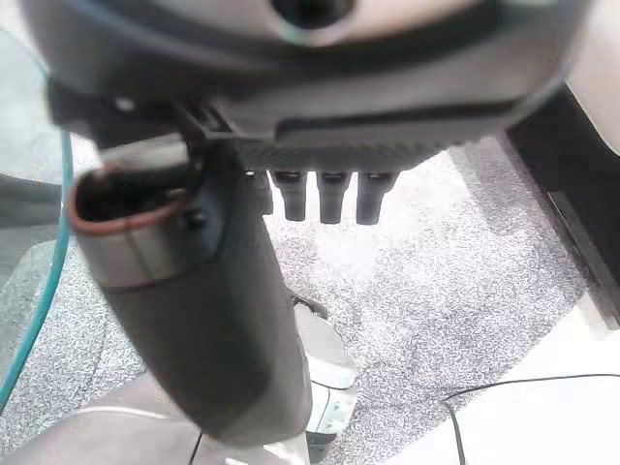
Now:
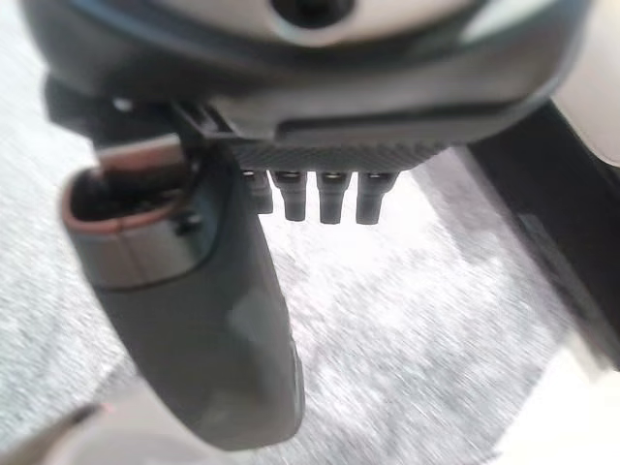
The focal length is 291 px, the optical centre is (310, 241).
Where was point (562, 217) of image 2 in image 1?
[583, 197]
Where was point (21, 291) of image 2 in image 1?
hidden
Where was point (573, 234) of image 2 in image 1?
[592, 212]
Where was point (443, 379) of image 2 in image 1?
[460, 324]
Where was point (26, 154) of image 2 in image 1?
hidden
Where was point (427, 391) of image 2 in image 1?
[447, 332]
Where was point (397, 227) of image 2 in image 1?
[432, 203]
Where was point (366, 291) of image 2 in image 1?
[402, 255]
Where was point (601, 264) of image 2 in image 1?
[613, 239]
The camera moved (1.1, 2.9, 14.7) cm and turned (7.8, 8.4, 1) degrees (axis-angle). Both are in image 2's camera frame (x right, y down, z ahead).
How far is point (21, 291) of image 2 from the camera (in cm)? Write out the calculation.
In image 1: hidden, so can't triangulate
Depth by eye: about 39.5 cm
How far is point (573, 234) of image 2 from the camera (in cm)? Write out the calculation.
In image 1: (592, 212)
Lens distortion: small
Without the rotation = (592, 212) rotated by (-7.8, -8.4, -1) degrees = (518, 249)
Disparity in x = 518 - 573 = -55 px
Pixels from centre = 518 - 310 = 208 px
Depth = (focal length * move right - pixels from centre * move ahead) / disparity = (291 * 1.1 - 208 * 14.7) / (-55) = (320.1 - 3057.6) / (-55) = -2737.5 / (-55) = 49.8 cm
